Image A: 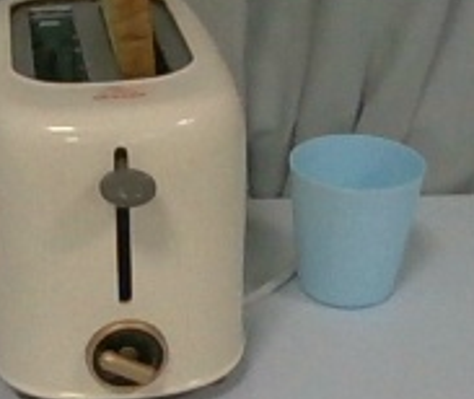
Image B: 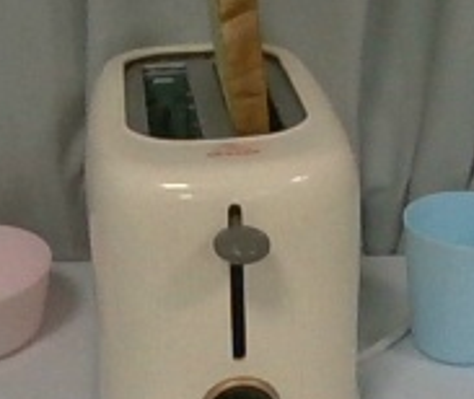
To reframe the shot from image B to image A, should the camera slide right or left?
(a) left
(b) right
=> (b)
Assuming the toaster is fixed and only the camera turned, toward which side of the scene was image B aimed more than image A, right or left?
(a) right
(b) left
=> (b)
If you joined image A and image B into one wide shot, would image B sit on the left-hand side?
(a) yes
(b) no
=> (a)
